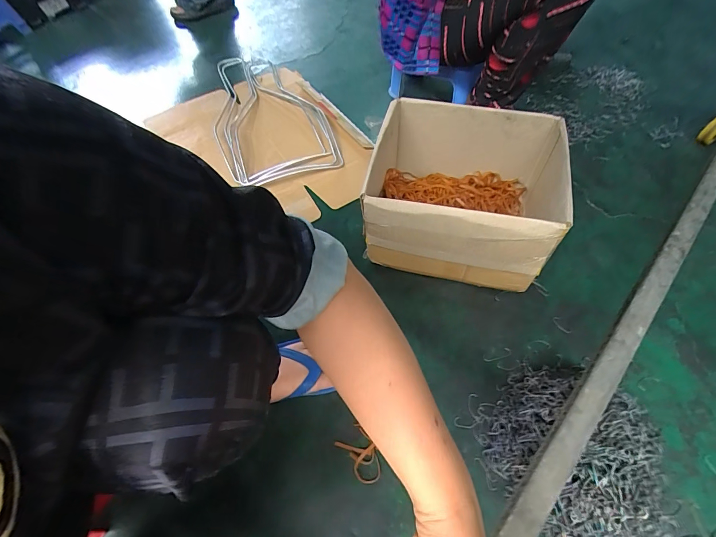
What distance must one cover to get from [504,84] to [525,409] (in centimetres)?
67.1

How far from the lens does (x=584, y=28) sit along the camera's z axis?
106.9 cm

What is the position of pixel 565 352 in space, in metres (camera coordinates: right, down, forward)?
(0.362, 0.145, 0.579)

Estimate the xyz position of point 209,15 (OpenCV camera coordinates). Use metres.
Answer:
(-0.546, -0.939, 1.280)

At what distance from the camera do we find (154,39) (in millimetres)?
1360

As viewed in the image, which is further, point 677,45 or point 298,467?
point 677,45

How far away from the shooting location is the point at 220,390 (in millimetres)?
204

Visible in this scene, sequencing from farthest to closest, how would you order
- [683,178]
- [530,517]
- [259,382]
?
[683,178] > [530,517] > [259,382]

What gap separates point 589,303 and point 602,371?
256 mm

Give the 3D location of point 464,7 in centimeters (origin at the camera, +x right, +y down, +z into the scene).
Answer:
(20.5, -49.8, 63.8)

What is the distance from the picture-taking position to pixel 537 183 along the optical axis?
690 mm

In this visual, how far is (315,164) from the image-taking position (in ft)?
2.73

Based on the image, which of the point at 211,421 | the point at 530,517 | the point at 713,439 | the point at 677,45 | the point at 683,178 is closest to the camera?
the point at 211,421

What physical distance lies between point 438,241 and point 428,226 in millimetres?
36

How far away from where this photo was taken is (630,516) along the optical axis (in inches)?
14.51

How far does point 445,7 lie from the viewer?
65.6 cm

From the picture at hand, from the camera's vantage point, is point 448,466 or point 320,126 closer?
point 448,466

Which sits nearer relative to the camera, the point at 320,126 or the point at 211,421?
the point at 211,421

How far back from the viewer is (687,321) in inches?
23.40

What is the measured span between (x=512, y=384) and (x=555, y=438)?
0.18 m

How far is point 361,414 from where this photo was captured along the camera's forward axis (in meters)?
0.26

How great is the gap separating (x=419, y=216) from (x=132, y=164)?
412 mm

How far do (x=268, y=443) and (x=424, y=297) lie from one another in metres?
0.35
